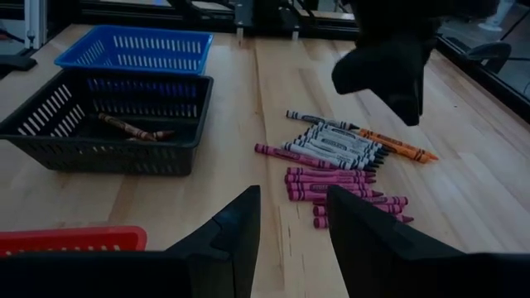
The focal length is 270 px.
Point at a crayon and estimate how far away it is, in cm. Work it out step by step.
Location: (263, 149)
Edges: (254, 147), (337, 168)
Size in pixels = √((337 − 254)² + (168 − 147)²) = 86 px
Actual size ≈ 8.9 cm
Depth = focal length × actual size ÷ size in pixels = 270 × 8.9 ÷ 86 = 27.9 cm
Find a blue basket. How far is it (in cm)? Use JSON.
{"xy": [118, 48], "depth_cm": 36.7}
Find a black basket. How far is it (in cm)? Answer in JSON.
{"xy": [54, 127], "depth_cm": 25.2}
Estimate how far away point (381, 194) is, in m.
0.255
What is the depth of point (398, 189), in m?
0.271
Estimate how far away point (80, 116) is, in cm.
28.7
